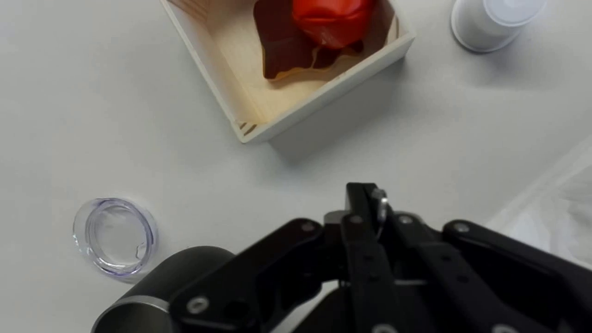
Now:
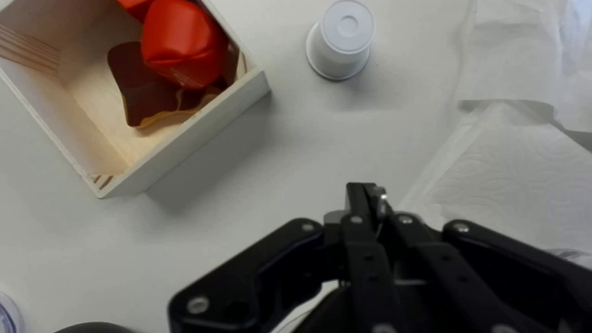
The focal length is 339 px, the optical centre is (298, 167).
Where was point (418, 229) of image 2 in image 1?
on the gripper
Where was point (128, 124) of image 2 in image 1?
[264, 76]
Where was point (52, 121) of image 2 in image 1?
[208, 67]
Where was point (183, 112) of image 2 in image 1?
[316, 70]
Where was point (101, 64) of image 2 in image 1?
[245, 15]
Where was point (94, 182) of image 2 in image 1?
[240, 128]
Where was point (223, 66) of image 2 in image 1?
[365, 29]
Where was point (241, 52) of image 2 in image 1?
[396, 17]
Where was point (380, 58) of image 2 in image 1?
[534, 33]
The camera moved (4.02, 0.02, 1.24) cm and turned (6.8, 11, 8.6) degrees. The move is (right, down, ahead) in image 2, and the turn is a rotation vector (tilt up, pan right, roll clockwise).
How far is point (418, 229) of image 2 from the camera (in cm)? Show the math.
Match in image 1: it moves with the camera, so can't triangulate
Depth by eye: about 12.2 cm
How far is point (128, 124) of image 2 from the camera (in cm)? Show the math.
Match in image 1: (264, 76)
Lens distortion: small
With the camera's turn undone = (264, 76) rotated by (-6.8, -11, -8.6) degrees = (187, 126)
Parallax in x = 187 - 128 = 59 px
Pixels from centre = 187 - 298 = -111 px
Depth = (focal length * move right - pixels from centre * move ahead) / parallax = (339 * 4.02 - (-111) * 1.24) / 59 = (1362.78 - (-137.64)) / 59 = 1500.42 / 59 = 25.4 cm
